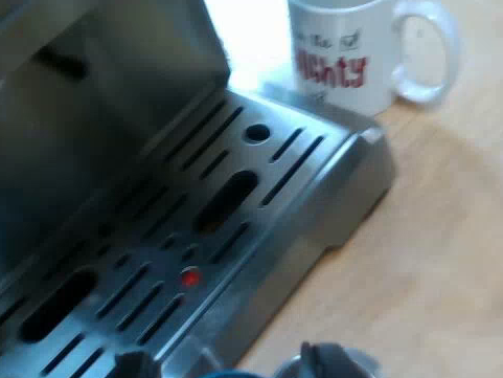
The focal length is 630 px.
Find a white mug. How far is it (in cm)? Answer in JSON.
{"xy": [347, 28], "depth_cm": 41.3}
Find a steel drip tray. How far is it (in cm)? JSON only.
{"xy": [178, 262], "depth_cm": 35.7}
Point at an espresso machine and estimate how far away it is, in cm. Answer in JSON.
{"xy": [92, 204], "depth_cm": 39.8}
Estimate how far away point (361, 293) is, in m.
0.387
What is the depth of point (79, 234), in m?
0.386
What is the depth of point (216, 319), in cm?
33.3
